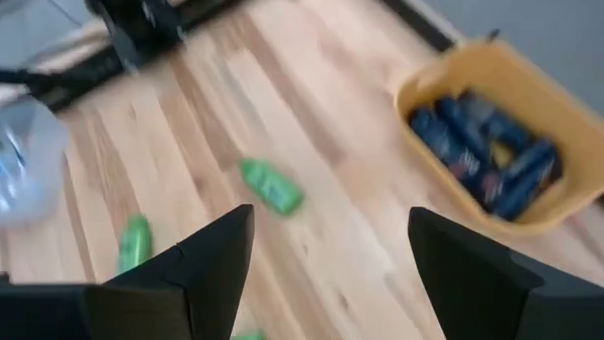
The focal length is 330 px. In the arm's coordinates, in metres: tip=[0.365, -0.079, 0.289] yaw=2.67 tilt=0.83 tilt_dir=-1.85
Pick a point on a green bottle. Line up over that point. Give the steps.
Green bottle: pixel (274, 187)
Where the gripper would land: (364, 291)
Error right in the picture ≈ -0.101 m
Error up in the picture ≈ 0.124 m
Picture right, in the arm's axes = (cos(yaw), sin(yaw)) = (cos(2.67), sin(2.67)) = (-0.891, 0.454)
Picture up, in the arm's axes = (-sin(yaw), cos(yaw)) = (-0.454, -0.891)
Move = error right · picture right + error up · picture up = -0.101 · (-0.891, 0.454) + 0.124 · (-0.454, -0.891) = (0.034, -0.156) m
New position = tip + move = (0.365, -0.079) + (0.034, -0.156) = (0.399, -0.235) m
Length of the move = √(0.034² + (-0.156)²) = 0.160 m
Lined up before the move (within 0.02 m)? 0.160 ≥ 0.02, so no
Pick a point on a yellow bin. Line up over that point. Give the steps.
Yellow bin: pixel (484, 66)
Where the gripper would land: (364, 291)
Error right in the picture ≈ 0.168 m
Error up in the picture ≈ 0.250 m
Picture right, in the arm's axes = (cos(yaw), sin(yaw)) = (cos(2.67), sin(2.67)) = (-0.891, 0.454)
Picture up, in the arm's axes = (-sin(yaw), cos(yaw)) = (-0.454, -0.891)
Move = error right · picture right + error up · picture up = 0.168 · (-0.891, 0.454) + 0.250 · (-0.454, -0.891) = (-0.263, -0.146) m
New position = tip + move = (0.365, -0.079) + (-0.263, -0.146) = (0.102, -0.225) m
Length of the move = √((-0.263)² + (-0.146)²) = 0.301 m
Lined up before the move (within 0.02 m)? 0.301 ≥ 0.02, so no
